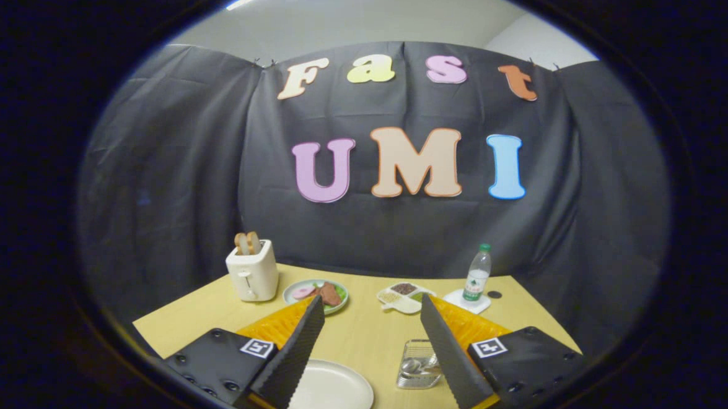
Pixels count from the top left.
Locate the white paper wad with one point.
no white paper wad in this image
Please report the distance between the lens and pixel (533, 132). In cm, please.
56.6 centimetres
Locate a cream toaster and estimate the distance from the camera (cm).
(253, 274), 51.2 centimetres
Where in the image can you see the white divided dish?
(404, 297)
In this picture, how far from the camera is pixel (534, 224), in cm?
59.8 centimetres
